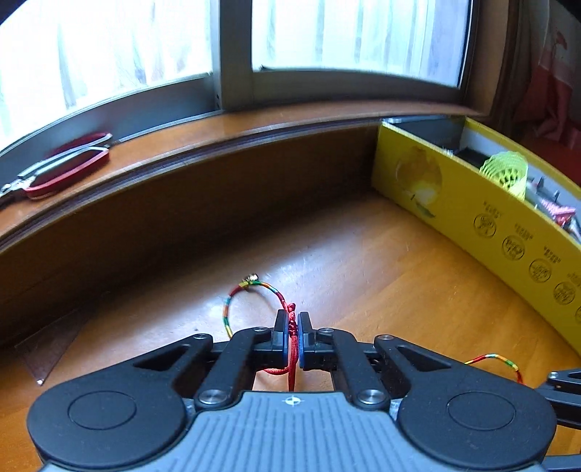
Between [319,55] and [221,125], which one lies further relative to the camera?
[319,55]

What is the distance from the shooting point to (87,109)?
0.23 meters

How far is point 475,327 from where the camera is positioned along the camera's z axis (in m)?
0.20

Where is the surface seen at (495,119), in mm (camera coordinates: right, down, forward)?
(656, -428, 617)

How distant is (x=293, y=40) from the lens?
1.064 feet

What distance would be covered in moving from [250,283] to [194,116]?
0.24 m

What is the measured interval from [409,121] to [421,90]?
29.0 centimetres

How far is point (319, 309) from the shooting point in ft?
0.71

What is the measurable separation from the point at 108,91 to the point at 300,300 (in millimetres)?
368

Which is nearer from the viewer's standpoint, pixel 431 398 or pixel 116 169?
pixel 431 398

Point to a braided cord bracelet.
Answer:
[254,291]

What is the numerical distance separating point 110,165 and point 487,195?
36.6cm

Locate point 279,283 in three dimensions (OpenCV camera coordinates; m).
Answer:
(-0.011, 0.027, 0.235)

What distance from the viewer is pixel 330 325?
0.677ft

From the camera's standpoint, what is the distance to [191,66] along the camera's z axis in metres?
0.28

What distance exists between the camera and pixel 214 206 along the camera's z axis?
25.4 cm

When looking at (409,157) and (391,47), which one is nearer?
(409,157)

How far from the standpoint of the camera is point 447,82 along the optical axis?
585 millimetres
